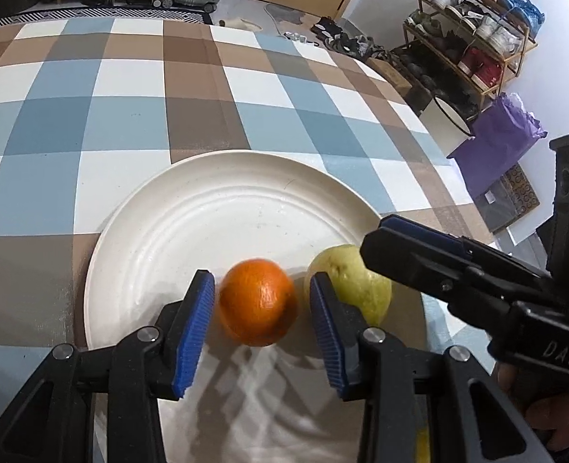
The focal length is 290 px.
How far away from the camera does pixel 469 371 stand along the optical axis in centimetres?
6.2

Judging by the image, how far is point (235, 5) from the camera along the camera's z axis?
5.978ft

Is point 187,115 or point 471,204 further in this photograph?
point 471,204

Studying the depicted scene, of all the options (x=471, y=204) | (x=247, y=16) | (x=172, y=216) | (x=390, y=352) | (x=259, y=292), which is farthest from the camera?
(x=247, y=16)

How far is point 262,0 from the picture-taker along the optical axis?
81.80 inches

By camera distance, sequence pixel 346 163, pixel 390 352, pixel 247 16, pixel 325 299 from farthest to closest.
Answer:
pixel 247 16
pixel 346 163
pixel 325 299
pixel 390 352

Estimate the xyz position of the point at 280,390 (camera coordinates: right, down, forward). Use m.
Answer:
(-0.001, 0.101, 0.168)

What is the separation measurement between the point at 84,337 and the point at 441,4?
205.9 centimetres

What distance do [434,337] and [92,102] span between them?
0.397 meters

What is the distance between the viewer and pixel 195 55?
31.3 cm

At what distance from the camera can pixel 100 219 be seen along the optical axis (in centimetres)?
17.5

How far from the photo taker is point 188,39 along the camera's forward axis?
0.329 m

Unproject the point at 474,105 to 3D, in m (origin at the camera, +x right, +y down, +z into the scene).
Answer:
(1.140, -0.699, 1.347)

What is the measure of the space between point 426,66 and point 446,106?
1.522ft

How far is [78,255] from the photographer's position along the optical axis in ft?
0.513

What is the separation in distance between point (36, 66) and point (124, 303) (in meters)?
0.295

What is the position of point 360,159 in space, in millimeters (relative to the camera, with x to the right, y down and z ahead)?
(91, -83, 332)

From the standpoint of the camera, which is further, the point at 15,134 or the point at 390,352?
the point at 15,134

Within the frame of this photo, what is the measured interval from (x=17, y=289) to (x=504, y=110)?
1.763m

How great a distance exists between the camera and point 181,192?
0.190 metres

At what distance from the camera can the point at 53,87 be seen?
201mm

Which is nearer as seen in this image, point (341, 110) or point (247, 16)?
point (341, 110)

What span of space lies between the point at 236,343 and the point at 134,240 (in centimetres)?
8.9
